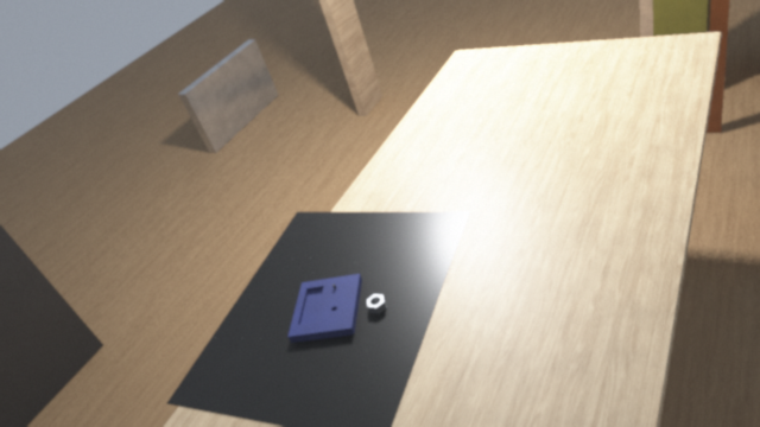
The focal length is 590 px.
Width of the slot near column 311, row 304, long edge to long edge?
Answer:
36 mm
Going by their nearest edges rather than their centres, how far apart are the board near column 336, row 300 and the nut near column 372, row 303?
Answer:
22 mm
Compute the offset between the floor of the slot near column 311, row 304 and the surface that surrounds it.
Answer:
9 mm
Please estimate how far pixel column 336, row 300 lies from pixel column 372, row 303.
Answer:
71 mm
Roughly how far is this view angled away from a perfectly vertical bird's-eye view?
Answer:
55 degrees
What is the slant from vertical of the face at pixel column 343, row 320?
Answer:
90 degrees
